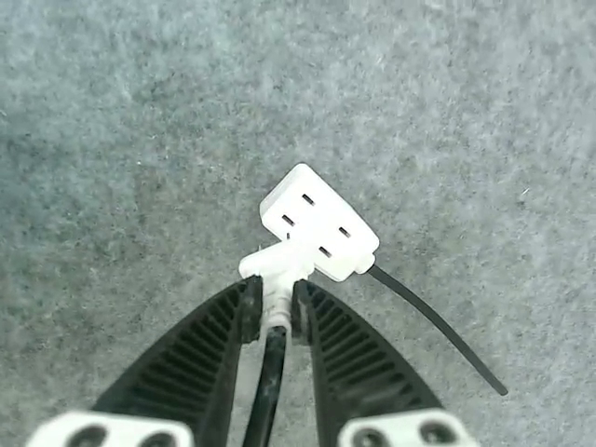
The scene depth at pixel (495,64) is 18.2cm.
The distance from pixel (513,314) to pixel (474,360) is 3.4cm.
The distance between the lens and pixel (268,181) is 18.6cm.
Comparing how far pixel (83,277) and pixel (513,314) are from the camera, the nearer is pixel (83,277).
